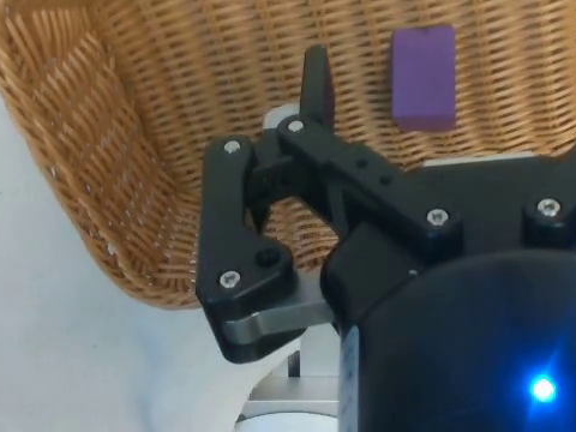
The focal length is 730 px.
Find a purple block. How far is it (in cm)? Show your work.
Pixel: (423, 51)
Edges: (423, 28), (423, 130)
Span in pixels = 130 - 28 = 102 px
Physical span ≈ 5.1 cm
Distance from the camera = focal length * physical span / span in pixels = 730 * 5.1 / 102 = 36.5 cm
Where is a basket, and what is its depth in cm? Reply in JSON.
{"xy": [137, 45], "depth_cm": 35.5}
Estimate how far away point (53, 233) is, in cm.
43.7
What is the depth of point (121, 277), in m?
0.372
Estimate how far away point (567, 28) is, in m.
0.353
